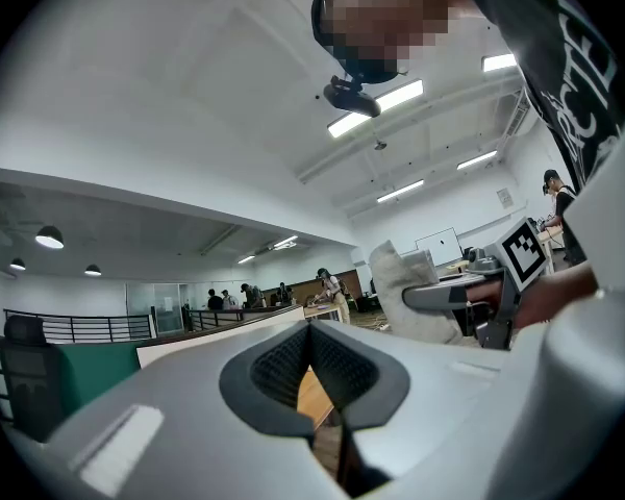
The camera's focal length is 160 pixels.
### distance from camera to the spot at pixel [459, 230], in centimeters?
356.7

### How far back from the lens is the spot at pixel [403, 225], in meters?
4.375

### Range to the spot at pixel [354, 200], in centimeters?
429.4

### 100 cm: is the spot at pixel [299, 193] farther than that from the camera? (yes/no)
yes

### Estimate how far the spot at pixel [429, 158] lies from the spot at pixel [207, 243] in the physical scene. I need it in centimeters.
665.8

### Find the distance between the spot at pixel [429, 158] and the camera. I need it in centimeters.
313.9

